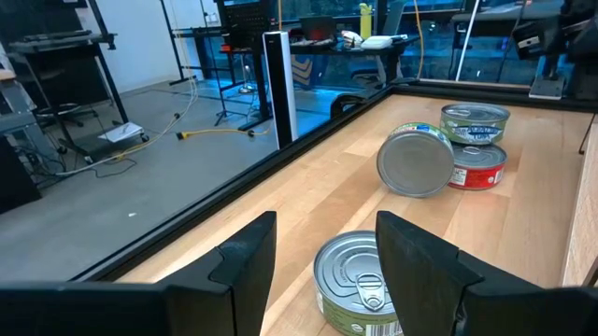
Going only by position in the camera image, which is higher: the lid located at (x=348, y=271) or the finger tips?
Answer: the finger tips
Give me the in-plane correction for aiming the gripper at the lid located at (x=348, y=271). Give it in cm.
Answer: 2.6 centimeters to the right, 9.9 centimeters down
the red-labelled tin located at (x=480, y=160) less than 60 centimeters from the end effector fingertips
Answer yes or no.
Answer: yes
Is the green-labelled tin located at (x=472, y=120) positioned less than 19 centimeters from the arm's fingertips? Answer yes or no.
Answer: no
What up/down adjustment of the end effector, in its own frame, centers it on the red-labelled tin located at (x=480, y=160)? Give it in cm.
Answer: 5.7 centimeters down
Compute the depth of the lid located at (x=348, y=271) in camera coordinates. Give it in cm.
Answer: ~23.7 centimeters
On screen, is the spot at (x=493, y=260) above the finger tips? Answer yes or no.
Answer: no
